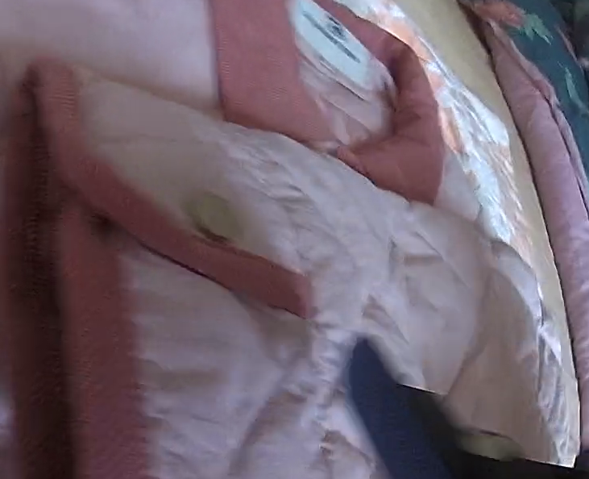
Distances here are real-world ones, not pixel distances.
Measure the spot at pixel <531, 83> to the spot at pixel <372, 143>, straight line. approximately 82.4 centimeters
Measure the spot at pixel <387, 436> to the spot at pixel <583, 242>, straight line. approximately 87.7 centimeters
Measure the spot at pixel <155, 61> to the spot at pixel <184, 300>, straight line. approximately 12.8 centimeters
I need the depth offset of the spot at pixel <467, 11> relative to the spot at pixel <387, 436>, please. approximately 108.5 centimeters
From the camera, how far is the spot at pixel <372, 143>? approximately 32.9 centimeters
